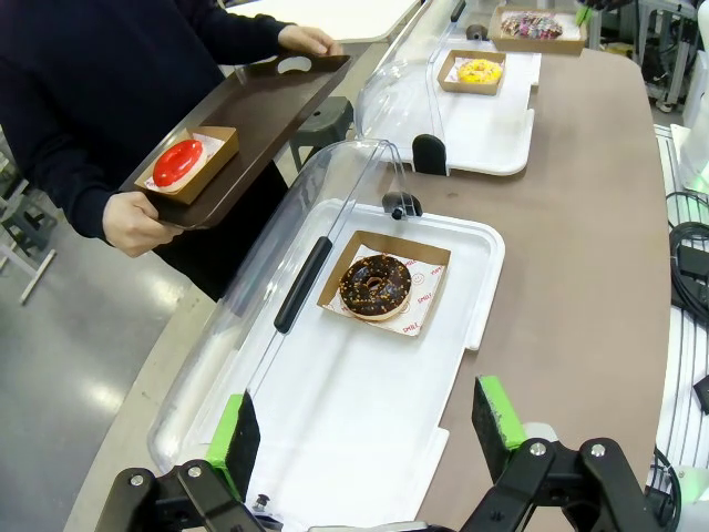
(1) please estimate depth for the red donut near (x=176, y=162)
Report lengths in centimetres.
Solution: 45 centimetres
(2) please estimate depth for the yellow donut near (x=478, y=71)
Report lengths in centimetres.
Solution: 73 centimetres
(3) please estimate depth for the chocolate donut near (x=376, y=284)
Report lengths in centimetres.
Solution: 52 centimetres
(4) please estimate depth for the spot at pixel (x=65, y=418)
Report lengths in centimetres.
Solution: 163 centimetres
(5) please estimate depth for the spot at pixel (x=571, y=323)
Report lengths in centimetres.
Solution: 45 centimetres
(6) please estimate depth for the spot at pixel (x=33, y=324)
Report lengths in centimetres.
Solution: 207 centimetres
